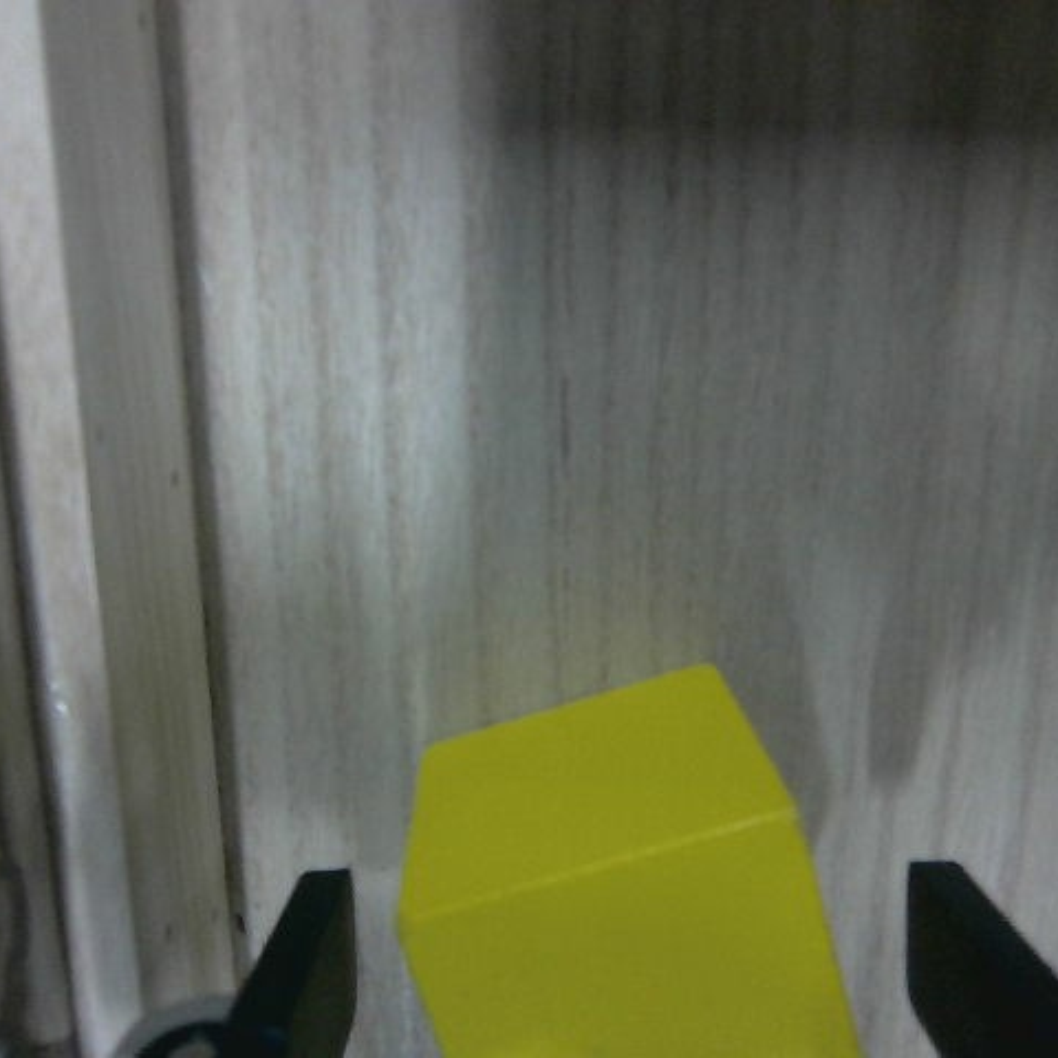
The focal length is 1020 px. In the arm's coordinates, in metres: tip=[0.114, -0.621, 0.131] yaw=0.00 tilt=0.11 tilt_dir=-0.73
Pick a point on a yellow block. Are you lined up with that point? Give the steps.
Yellow block: at (611, 902)
Going straight down, the gripper lands at: (625, 899)
Gap right in the picture ≈ -0.007 m
Gap up in the picture ≈ 0.021 m
Picture right, in the arm's axes = (cos(yaw), sin(yaw)) = (cos(0.00), sin(0.00)) = (1.000, 0.000)
Picture up, in the arm's axes = (-sin(yaw), cos(yaw)) = (0.000, 1.000)
Move = gap right · picture right + gap up · picture up = -0.007 · (1.000, 0.000) + 0.021 · (0.000, 1.000) = (-0.007, 0.021) m
Goal = tip + move = (0.114, -0.621) + (-0.007, 0.021) = (0.107, -0.600) m
Length of the move = √((-0.007)² + 0.021²) = 0.022 m
Lined up (within 0.02 m)? 0.022 ≥ 0.02, so no
